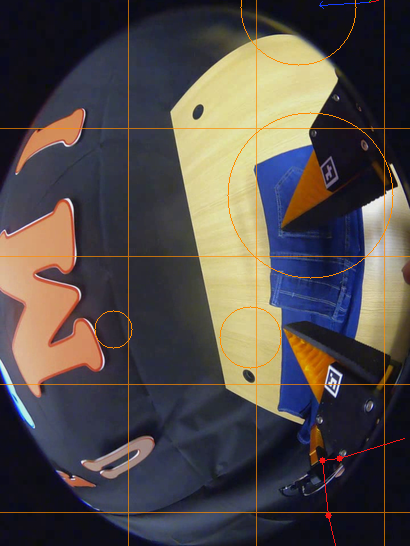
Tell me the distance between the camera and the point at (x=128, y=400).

37.4 cm

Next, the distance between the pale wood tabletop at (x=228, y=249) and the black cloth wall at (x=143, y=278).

25.1 cm

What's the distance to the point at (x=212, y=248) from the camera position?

52.0 cm

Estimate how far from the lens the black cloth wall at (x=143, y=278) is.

43.6 cm

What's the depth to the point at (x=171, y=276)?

50.6 cm

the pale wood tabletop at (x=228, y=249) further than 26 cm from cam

yes

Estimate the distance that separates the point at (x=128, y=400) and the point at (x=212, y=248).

49.7 cm

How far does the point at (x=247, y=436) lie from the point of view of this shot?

62.8 cm

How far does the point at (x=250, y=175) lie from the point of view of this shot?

35.1 cm

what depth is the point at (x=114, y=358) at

36.1 cm

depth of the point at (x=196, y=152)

45.0 cm

